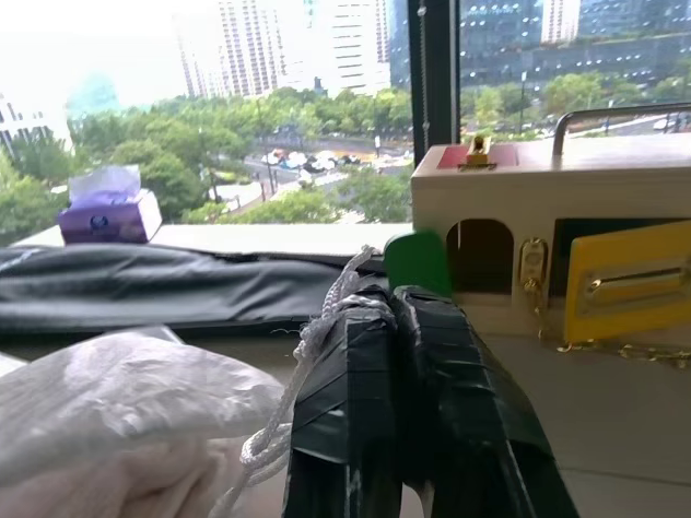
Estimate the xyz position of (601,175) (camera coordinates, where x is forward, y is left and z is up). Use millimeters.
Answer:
(275, -164, 53)

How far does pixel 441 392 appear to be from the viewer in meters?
0.060

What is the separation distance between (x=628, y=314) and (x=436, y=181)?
0.156 metres

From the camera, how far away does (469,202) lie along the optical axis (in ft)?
1.014

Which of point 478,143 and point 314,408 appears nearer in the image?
point 314,408

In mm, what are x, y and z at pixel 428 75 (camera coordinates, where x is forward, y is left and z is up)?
(628, -120, 267)

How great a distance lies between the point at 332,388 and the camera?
0.206 ft

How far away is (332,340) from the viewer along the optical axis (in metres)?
0.078

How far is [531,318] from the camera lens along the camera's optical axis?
0.318 metres

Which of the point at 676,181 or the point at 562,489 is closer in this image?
the point at 562,489

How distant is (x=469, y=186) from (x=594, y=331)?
0.130 metres

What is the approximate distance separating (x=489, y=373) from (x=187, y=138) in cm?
93.3

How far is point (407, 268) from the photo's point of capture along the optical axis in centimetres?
33.3

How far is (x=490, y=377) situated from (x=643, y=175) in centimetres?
27.2

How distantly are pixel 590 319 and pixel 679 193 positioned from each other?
94 millimetres

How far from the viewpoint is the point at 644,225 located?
0.913ft

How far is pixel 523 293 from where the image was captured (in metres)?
0.319

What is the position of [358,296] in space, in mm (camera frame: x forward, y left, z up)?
(94, -3, -8)

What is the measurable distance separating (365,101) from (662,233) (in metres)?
0.560

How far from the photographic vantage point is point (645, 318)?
0.287m
